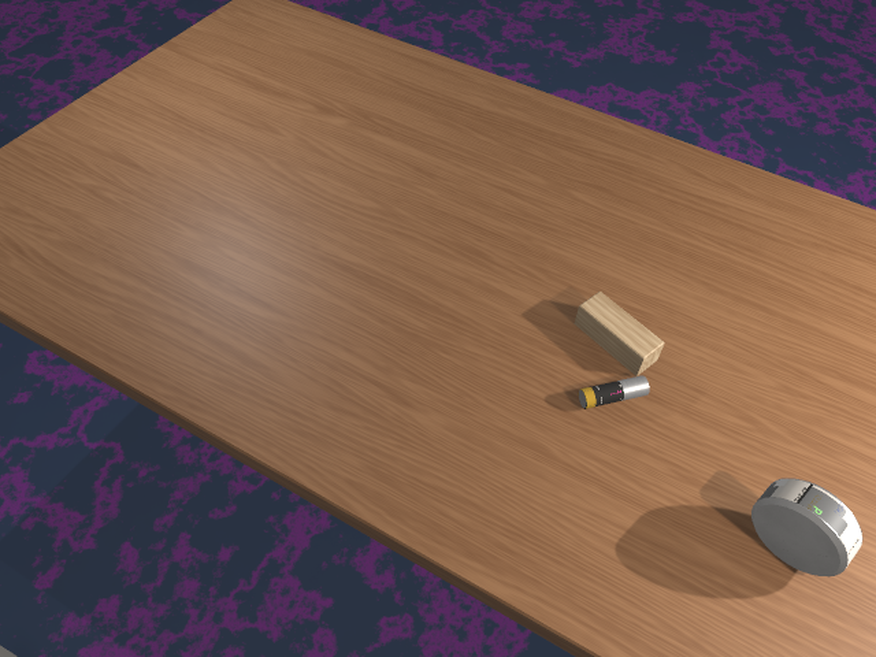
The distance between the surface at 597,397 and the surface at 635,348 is 7 centimeters.
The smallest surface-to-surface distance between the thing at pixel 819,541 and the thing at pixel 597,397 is 15 centimeters.
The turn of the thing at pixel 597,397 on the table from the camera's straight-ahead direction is 74 deg.
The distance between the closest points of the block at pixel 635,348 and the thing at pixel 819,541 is 17 centimeters.
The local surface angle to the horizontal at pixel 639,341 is 0 deg.
